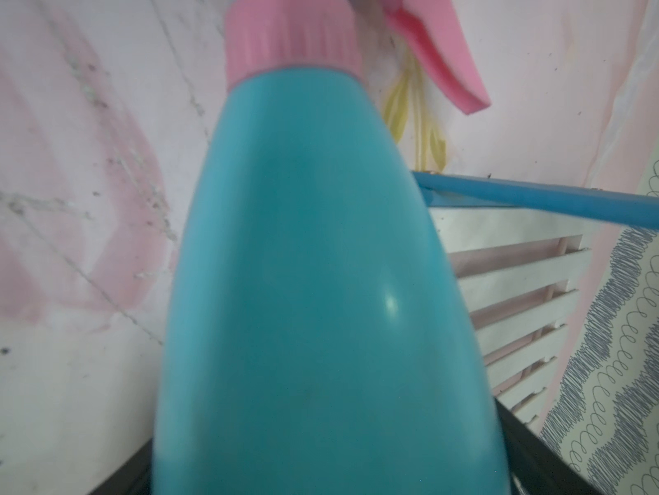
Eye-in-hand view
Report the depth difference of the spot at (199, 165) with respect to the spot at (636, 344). -23.5 centimetres.
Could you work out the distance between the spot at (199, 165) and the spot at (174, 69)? 2.3 centimetres.
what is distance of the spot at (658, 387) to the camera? 29.9 centimetres.
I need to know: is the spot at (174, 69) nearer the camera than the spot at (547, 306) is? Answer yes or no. Yes.
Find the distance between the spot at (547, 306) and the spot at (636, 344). 24.3 centimetres.
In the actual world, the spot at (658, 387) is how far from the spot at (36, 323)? 51.2 centimetres.
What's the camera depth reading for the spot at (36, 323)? 7.2 centimetres.
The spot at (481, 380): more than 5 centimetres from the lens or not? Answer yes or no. Yes.
